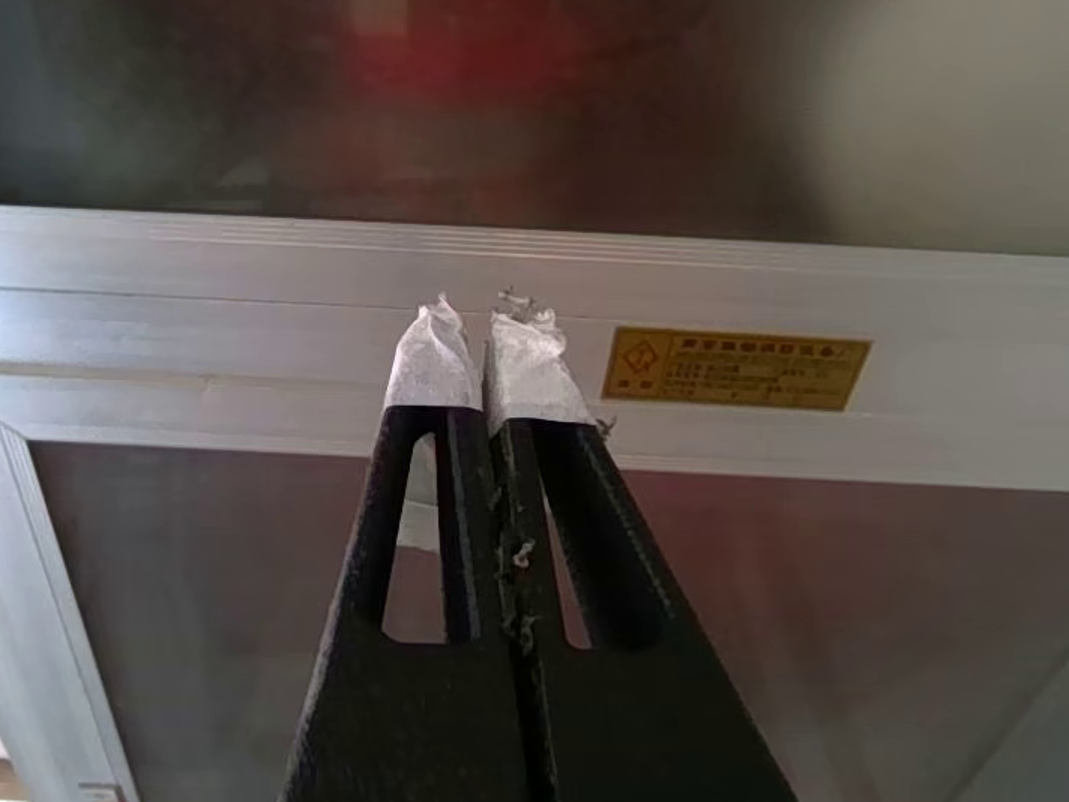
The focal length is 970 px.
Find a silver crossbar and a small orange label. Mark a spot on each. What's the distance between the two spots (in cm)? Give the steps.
Silver crossbar: pixel (1005, 334), depth ≈ 33.5 cm
Small orange label: pixel (731, 368), depth ≈ 34.8 cm
Gap across the image ≈ 9.3 cm
Depth gap = 34.8 - 33.5 = 1.3 cm
Straight-line distance = sqrt(gap across the image^2 + depth gap^2) = sqrt(9.3^2 + 1.3^2) = 9.4 cm
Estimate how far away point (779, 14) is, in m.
0.276
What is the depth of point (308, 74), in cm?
29.4
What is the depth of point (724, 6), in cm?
27.6
